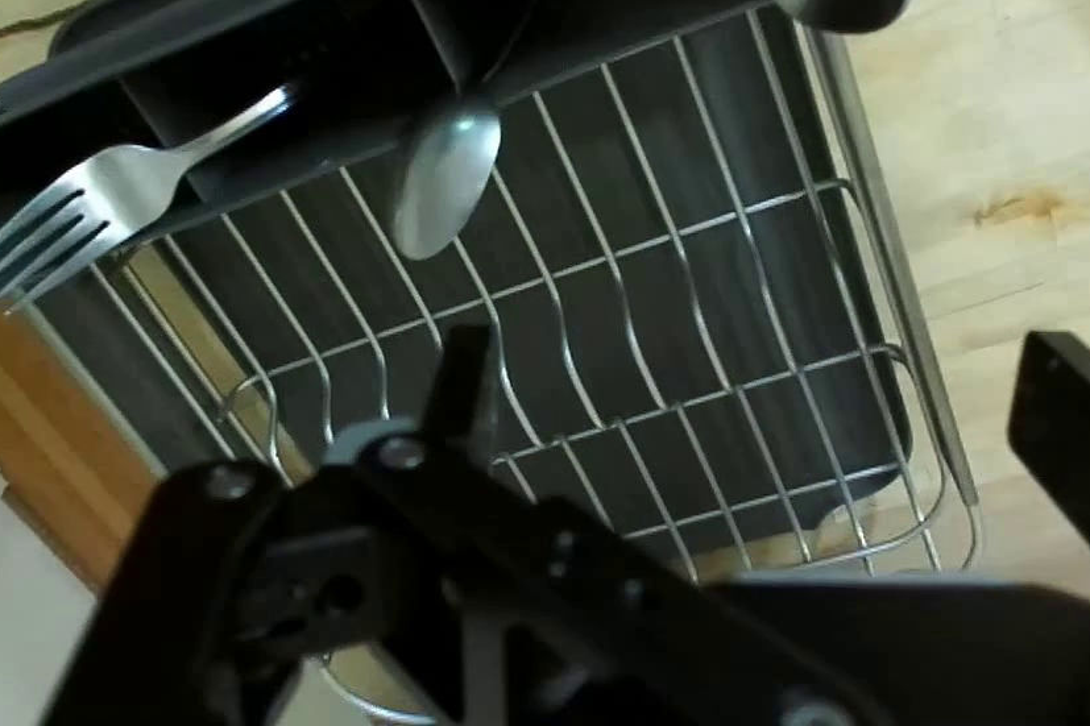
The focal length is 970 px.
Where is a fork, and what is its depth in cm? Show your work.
Pixel: (107, 196)
Edges: (111, 146), (157, 217)
Size in pixels = sqrt((157 - 111)**2 + (217 - 146)**2) = 85 px
Real size ~ 2.5 cm
Depth = focal length * real size / size in pixels = 970 * 2.5 / 85 = 28.5 cm
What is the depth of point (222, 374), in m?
0.474
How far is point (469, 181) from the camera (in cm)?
27.9
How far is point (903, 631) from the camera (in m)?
0.089
